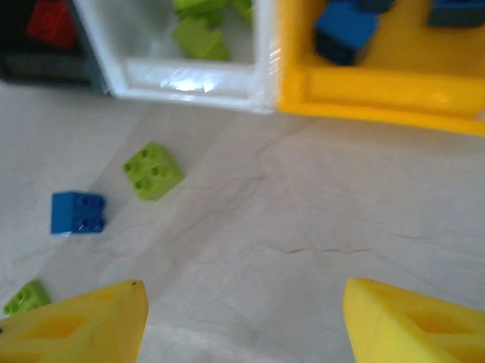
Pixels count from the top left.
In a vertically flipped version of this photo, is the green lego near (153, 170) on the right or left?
left
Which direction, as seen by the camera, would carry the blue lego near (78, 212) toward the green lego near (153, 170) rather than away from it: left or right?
right
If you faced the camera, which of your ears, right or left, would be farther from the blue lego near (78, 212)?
left
